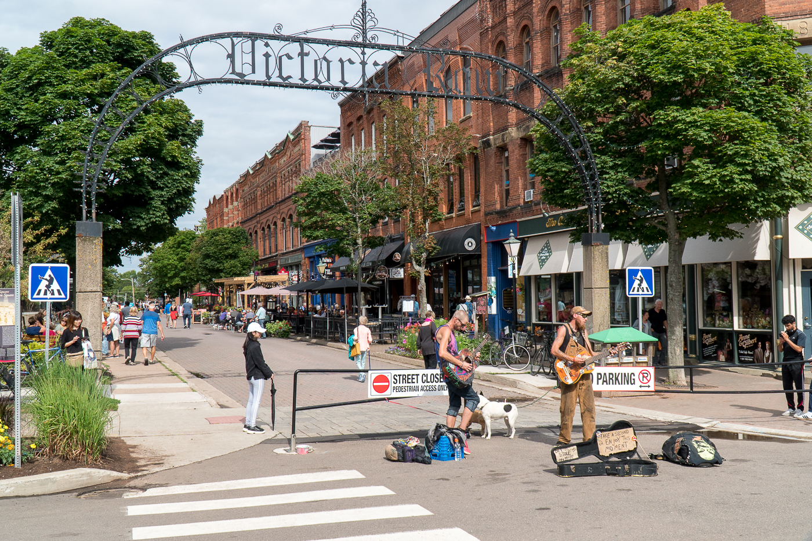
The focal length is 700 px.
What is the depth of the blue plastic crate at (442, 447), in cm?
849.2
